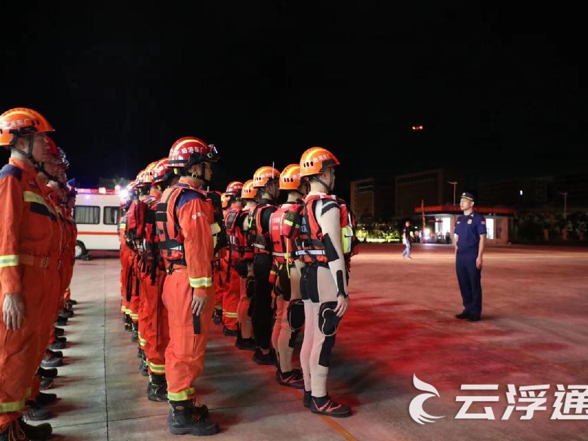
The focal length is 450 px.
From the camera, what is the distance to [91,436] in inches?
139

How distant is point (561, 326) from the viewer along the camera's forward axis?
25.0 feet

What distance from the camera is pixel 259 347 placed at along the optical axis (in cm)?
569

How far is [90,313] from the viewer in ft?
28.5

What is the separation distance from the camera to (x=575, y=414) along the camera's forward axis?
4085 millimetres

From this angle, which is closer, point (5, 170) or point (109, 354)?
point (5, 170)

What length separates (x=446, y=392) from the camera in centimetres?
460

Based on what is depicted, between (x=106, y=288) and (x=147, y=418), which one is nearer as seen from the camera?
(x=147, y=418)

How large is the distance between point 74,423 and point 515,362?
4889 mm

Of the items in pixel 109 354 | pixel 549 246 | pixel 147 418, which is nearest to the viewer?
pixel 147 418

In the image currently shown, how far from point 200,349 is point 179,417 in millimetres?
548

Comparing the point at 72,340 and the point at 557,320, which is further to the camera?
the point at 557,320

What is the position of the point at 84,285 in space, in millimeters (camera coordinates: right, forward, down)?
(-5813, 12431, 1813)

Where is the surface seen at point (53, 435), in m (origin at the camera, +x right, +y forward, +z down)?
(-1.91, 3.55, 1.71)

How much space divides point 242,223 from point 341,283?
332 centimetres

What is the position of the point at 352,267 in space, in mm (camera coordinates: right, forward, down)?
(2354, 18247, 1866)

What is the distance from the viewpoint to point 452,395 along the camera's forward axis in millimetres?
4515

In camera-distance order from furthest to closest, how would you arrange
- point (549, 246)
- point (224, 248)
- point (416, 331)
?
point (549, 246), point (416, 331), point (224, 248)

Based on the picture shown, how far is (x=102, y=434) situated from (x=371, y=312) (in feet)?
19.9

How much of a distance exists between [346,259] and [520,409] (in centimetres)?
206

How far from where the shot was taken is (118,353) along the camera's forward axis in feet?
19.8

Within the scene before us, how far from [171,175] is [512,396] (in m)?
4.14

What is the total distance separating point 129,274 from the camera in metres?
6.12
